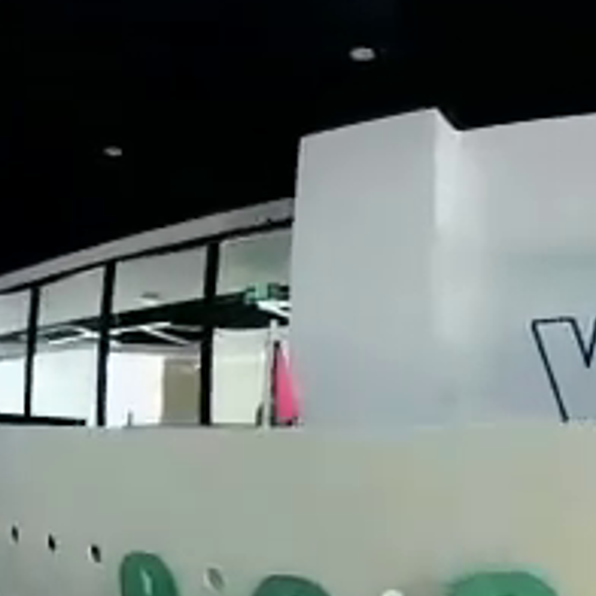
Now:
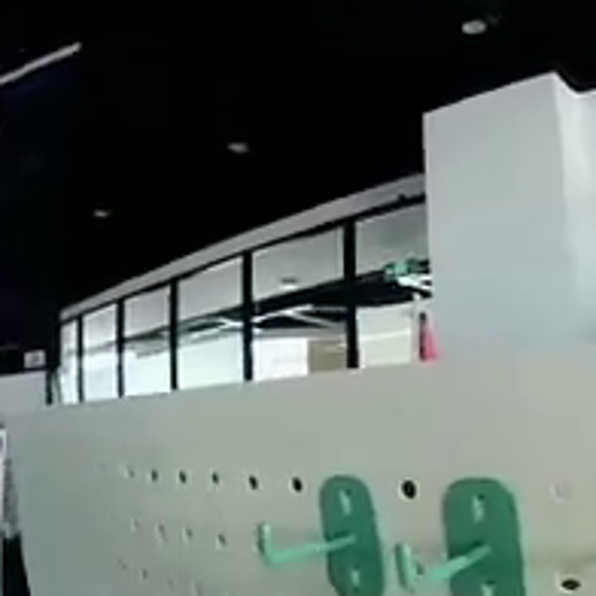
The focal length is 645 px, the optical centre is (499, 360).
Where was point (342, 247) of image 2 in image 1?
[205, 266]
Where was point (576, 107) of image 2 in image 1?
[454, 145]
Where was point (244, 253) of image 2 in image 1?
[108, 263]
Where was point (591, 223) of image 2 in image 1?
[455, 263]
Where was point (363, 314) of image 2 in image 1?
[220, 336]
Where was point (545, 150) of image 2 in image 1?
[418, 186]
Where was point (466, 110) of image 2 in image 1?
[344, 139]
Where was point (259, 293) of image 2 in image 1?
[119, 305]
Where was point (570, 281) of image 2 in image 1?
[429, 320]
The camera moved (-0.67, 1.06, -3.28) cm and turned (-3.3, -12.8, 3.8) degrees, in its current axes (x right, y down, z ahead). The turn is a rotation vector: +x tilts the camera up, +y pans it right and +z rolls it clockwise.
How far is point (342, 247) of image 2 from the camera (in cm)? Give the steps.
Same point in image 1: (205, 266)
Lens distortion: too large to triangulate
Estimated depth ≈ 414.1 cm
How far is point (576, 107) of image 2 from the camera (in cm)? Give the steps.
Same point in image 1: (454, 145)
Lens distortion: too large to triangulate
Estimated depth ≈ 283.3 cm
